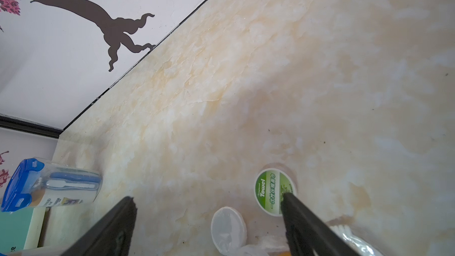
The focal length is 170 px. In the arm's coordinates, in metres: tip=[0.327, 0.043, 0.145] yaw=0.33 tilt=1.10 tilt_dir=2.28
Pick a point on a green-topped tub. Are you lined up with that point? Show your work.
Green-topped tub: pixel (276, 191)
Where the gripper would land if it went straight down: (278, 209)
Error right in the picture ≈ 0.001 m
Error up in the picture ≈ 0.016 m
Picture right, in the arm's axes = (cos(yaw), sin(yaw)) = (cos(0.33), sin(0.33)) = (0.946, 0.324)
Picture up, in the arm's axes = (-sin(yaw), cos(yaw)) = (-0.324, 0.946)
Move = error right * picture right + error up * picture up = 0.001 * (0.946, 0.324) + 0.016 * (-0.324, 0.946) = (-0.004, 0.015) m
Goal = tip + move = (0.327, 0.043) + (-0.004, 0.015) = (0.323, 0.058) m
Distance to move = sqrt((-0.004)^2 + 0.015^2) = 0.016 m
Lined up (within 0.02 m)? 0.016 < 0.02, so yes
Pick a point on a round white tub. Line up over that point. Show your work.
Round white tub: pixel (228, 230)
Where the gripper would land if it went straight down: (278, 209)
Error right in the picture ≈ -0.061 m
Error up in the picture ≈ -0.021 m
Picture right, in the arm's axes = (cos(yaw), sin(yaw)) = (cos(0.33), sin(0.33)) = (0.946, 0.324)
Picture up, in the arm's axes = (-sin(yaw), cos(yaw)) = (-0.324, 0.946)
Move = error right * picture right + error up * picture up = -0.061 * (0.946, 0.324) + (-0.021) * (-0.324, 0.946) = (-0.051, -0.040) m
Goal = tip + move = (0.327, 0.043) + (-0.051, -0.040) = (0.276, 0.003) m
Distance to move = sqrt((-0.051)^2 + (-0.040)^2) = 0.065 m
Already lined up (within 0.02 m)? 0.065 >= 0.02, so no
